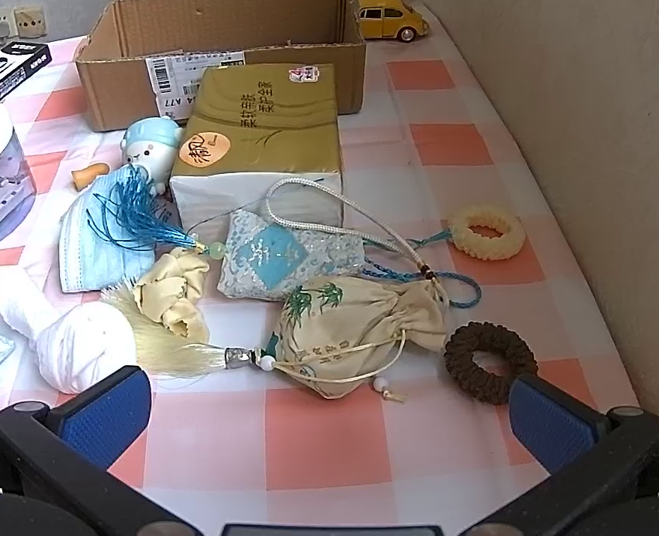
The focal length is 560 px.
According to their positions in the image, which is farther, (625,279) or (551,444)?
(625,279)

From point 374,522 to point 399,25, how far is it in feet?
1.571

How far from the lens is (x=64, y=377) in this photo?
9.91 inches

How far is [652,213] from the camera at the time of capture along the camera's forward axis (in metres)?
0.257

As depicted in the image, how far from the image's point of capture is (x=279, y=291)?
29.8cm

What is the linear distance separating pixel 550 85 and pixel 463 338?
207 mm

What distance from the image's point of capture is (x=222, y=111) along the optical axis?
33.5 cm

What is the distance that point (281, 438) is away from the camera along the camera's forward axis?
25.3 cm

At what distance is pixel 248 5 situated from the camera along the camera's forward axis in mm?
485

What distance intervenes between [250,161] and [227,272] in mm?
62

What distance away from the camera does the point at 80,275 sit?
30.7cm

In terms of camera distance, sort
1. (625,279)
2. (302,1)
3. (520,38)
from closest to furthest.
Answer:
(625,279) → (520,38) → (302,1)

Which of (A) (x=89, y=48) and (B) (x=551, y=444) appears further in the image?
(A) (x=89, y=48)

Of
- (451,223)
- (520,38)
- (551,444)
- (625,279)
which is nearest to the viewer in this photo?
(551,444)

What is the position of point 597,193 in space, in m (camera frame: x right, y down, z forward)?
(0.164, -0.045, 0.312)

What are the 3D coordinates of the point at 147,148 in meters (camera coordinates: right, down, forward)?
(-0.121, -0.078, 0.351)

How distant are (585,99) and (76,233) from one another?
326mm

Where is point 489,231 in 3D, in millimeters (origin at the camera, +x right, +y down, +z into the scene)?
(102, -23, 348)

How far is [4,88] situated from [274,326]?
16.54 inches

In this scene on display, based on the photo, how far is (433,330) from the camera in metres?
0.268

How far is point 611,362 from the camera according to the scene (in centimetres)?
27.9

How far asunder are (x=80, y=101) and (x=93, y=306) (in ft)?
0.983

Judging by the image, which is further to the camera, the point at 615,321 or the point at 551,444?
the point at 615,321
